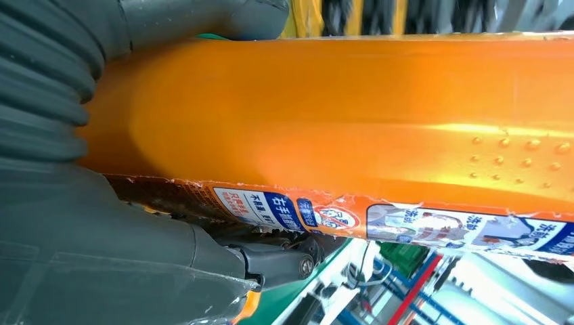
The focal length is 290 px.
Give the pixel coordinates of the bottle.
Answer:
(339,109)

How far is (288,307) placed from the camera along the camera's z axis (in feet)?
2.381

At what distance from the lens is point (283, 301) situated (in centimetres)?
69.5
